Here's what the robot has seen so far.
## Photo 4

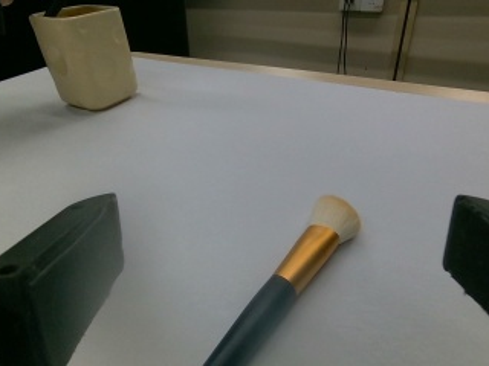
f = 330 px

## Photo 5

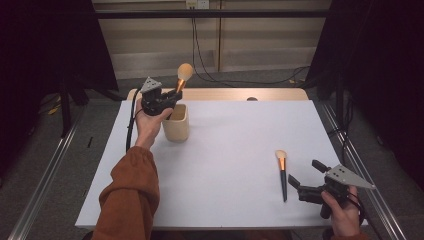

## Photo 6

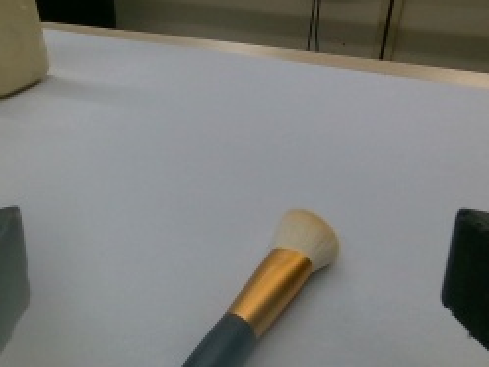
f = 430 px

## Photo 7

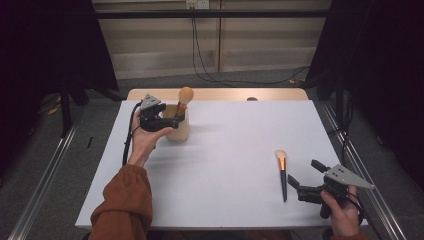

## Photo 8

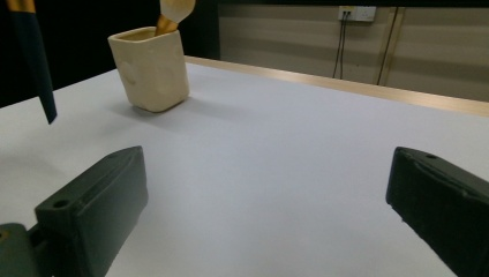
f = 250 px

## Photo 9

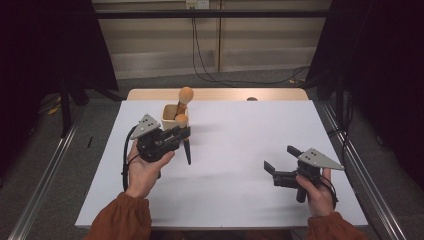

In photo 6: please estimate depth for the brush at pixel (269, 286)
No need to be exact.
188 mm.
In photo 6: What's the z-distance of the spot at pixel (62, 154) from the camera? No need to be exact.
306 mm.
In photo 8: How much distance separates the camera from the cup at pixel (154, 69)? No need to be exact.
346 mm.
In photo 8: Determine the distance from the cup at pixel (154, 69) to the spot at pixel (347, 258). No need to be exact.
316 mm.
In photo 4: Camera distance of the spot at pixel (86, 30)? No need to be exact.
367 mm.
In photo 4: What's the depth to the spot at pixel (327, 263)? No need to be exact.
200 mm.
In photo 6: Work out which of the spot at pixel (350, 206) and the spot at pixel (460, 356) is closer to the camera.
The spot at pixel (460, 356).
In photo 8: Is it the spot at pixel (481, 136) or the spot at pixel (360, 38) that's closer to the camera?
The spot at pixel (481, 136).
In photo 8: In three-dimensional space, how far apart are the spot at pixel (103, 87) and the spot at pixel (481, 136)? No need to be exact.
598 mm.
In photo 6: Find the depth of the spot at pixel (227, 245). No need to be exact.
230 mm.
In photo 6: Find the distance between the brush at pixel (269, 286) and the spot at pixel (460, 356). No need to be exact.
80 mm.
